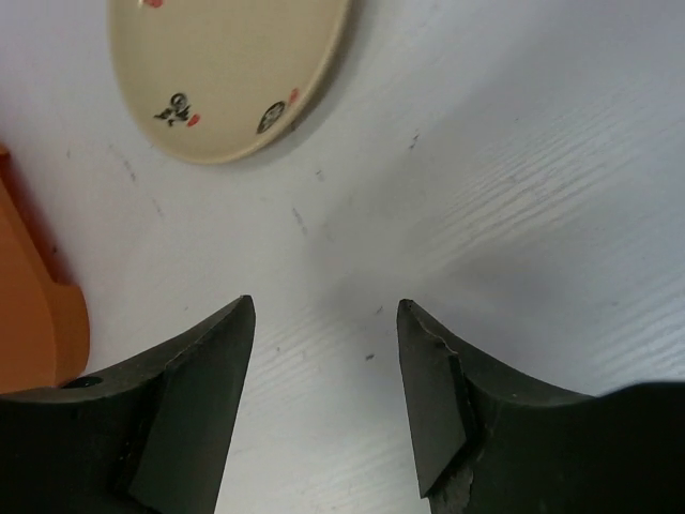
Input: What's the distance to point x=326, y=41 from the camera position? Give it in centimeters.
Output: About 17.0 cm from the camera.
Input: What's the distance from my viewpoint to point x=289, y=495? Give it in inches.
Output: Somewhere near 8.5 in.
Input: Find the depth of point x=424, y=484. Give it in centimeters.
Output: 10.8 cm from the camera.
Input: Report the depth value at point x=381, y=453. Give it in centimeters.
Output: Around 18.4 cm.
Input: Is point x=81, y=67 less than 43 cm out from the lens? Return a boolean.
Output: true
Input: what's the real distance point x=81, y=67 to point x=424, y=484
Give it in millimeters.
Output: Estimated: 313 mm.
